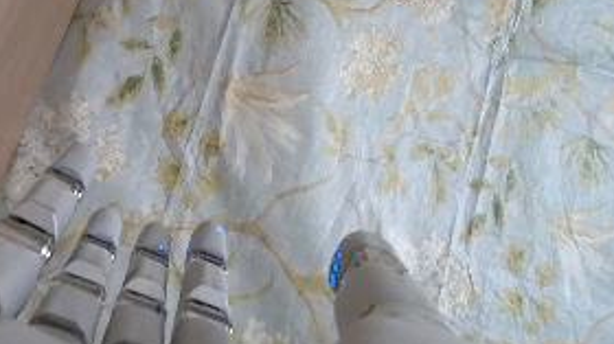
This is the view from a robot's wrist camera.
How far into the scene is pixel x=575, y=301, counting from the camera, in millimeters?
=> ~693 millimeters
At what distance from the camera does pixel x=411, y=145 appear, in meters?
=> ~0.630 meters
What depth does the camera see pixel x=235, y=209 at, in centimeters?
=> ~52.6 centimeters
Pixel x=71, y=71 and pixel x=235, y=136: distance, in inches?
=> ~7.4 inches
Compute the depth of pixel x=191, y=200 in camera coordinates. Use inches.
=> ~20.1 inches
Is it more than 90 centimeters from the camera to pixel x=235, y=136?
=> No
